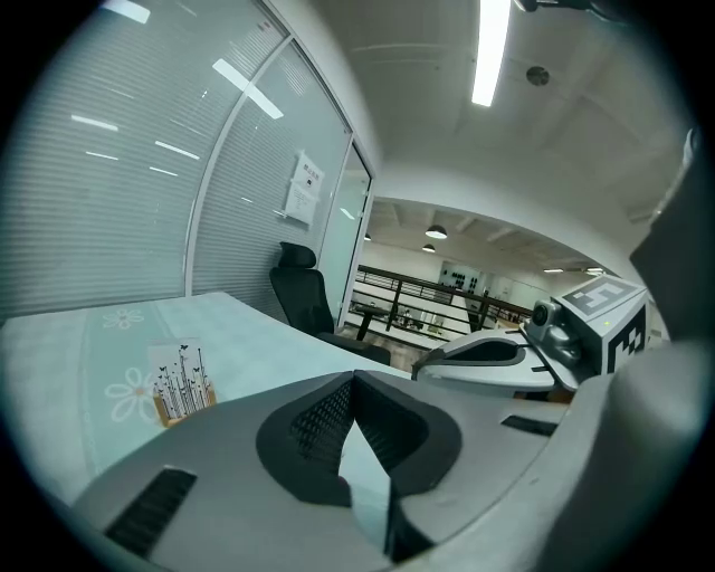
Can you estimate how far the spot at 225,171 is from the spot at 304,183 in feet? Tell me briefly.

About 2.0 ft, straight-line.

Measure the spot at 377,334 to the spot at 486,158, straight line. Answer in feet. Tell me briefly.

They're about 11.2 ft apart.

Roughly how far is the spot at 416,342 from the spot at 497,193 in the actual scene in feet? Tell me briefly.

Roughly 8.7 ft.

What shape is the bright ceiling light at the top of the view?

It is a long, narrow rectangle.

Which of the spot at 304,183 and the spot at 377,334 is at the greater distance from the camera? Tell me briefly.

My answer is the spot at 377,334.

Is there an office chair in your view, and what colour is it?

Yes, there is a black office chair.

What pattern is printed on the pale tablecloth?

White flower outlines

